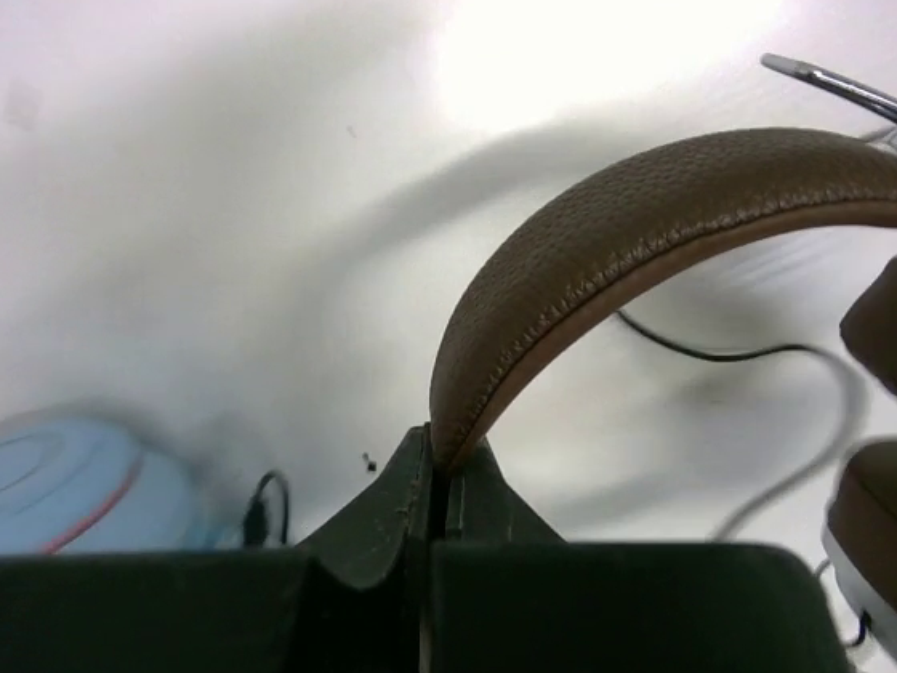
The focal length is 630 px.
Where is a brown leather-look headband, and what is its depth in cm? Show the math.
Pixel: (675, 205)
Edges: (435, 365), (877, 150)
Size in pixels = √((877 − 435)² + (365 − 150)²) = 492 px
Actual size ≈ 8.4 cm
Distance = focal length × actual size / size in pixels = 630 × 8.4 / 492 = 10.8 cm
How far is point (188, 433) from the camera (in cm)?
23.4
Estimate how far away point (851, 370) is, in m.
0.255
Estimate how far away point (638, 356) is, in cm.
24.1
